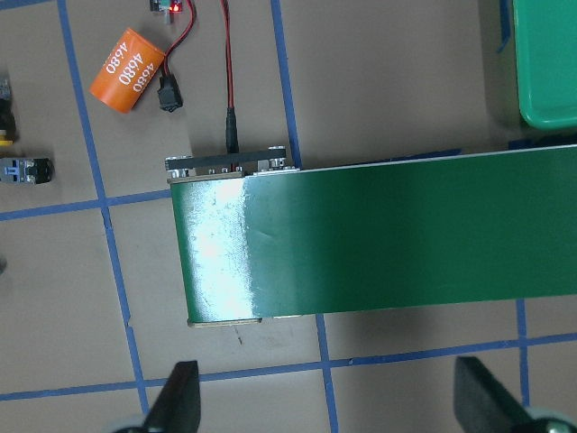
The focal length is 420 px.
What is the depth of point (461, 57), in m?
0.461
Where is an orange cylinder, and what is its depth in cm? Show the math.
Pixel: (132, 62)
Endpoints: (105, 103), (147, 40)
Size in pixels = √((147 - 105)² + (103 - 40)²) = 76 px
True size ≈ 8.0 cm
Distance from the camera = focal length · true size / size in pixels = 420 · 8.0 / 76 = 44.2 cm
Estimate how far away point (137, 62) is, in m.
0.438
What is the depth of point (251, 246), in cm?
43.0
